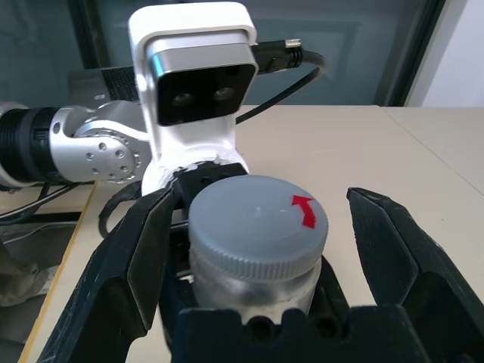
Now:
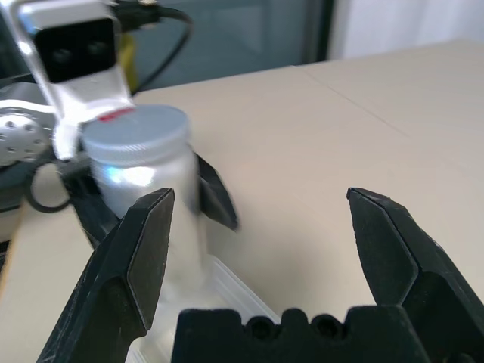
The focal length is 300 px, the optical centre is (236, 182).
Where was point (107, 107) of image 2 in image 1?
[207, 151]
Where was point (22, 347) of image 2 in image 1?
out of view
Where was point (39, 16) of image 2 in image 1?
[172, 55]
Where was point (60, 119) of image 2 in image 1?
[154, 158]
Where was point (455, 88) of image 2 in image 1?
out of view
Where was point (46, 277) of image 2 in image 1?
hidden
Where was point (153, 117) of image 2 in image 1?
[277, 196]
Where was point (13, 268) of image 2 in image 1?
[65, 275]
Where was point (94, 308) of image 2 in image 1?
on the gripper
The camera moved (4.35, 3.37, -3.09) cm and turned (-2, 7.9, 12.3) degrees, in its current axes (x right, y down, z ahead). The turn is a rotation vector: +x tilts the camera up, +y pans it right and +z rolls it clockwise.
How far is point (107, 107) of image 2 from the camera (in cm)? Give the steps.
Match in image 1: (207, 151)
Lens distortion: small
With the camera's turn undone = (207, 151) rotated by (2, -7.9, -12.3) degrees = (157, 151)
Shift in x = 157 - 107 = 50 px
Pixels from centre = 157 - 236 = -79 px
Depth = (focal length * move right - pixels from centre * move ahead) / shift = (300 * 4.35 - (-79) * (-3.09)) / 50 = (1305 - 244.11) / 50 = 1060.89 / 50 = 21.2 cm
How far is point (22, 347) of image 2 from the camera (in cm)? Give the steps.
Match in image 1: out of view, so can't triangulate
Depth by eye ~ 25.3 cm
